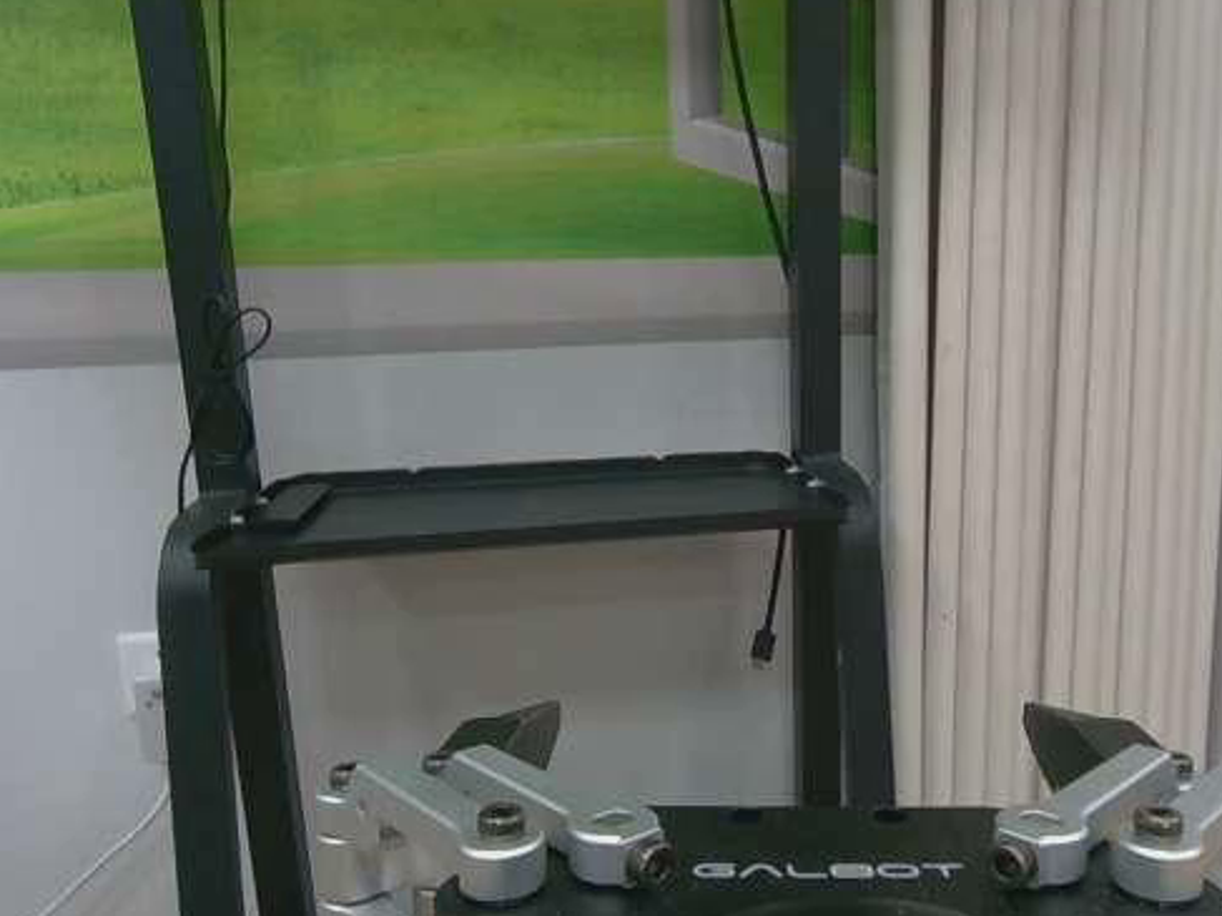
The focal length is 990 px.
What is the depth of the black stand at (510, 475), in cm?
84.5
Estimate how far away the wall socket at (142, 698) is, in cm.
99.0
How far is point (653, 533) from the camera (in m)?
0.729
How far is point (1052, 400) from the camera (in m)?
0.981
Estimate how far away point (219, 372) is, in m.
0.799
